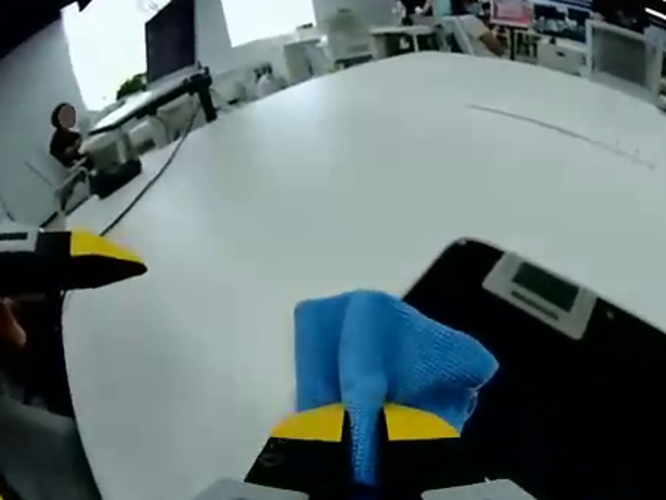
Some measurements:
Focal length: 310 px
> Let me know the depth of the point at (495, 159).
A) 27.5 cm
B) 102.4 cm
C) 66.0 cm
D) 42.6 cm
A
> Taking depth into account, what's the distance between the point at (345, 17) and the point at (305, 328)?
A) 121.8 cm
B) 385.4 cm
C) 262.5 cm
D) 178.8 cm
B
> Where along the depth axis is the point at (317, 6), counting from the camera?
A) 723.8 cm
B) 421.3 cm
B
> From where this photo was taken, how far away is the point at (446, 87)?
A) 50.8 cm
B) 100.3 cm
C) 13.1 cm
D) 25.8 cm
A
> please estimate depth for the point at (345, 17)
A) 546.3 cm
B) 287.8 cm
B
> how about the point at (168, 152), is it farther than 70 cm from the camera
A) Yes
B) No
B
